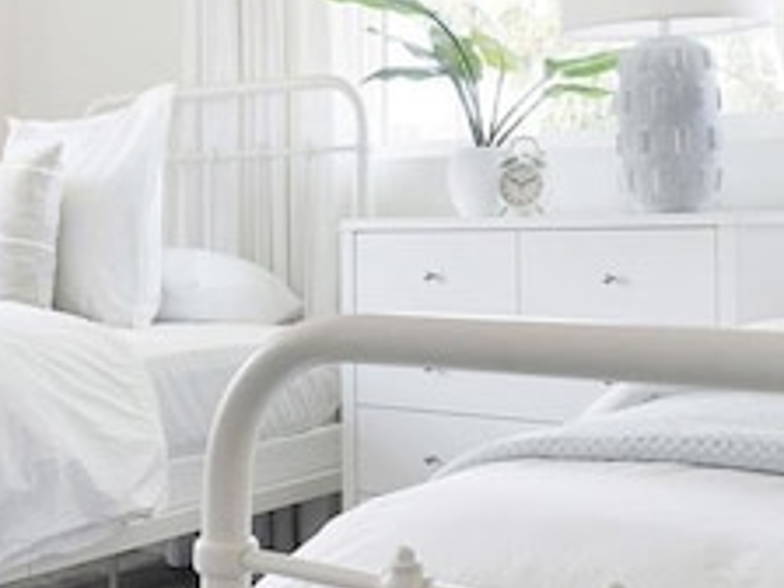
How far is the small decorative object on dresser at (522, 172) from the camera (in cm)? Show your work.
Opposite edges: (525, 137), (521, 216)
True size ~ 17.1 cm
Size in the image = sqrt((525 - 521)**2 + (216 - 137)**2) = 79 px
Focal length ~ 1370 px
Distance = focal length * true size / size in the image = 1370 * 17.1 / 79 = 296.5 cm
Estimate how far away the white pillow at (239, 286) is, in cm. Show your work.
Opposite edges: (160, 299), (302, 302)
True size ~ 32.4 cm
Size in the image = sqrt((302 - 160)**2 + (302 - 299)**2) = 142 px
Distance = focal length * true size / size in the image = 1370 * 32.4 / 142 = 312.6 cm
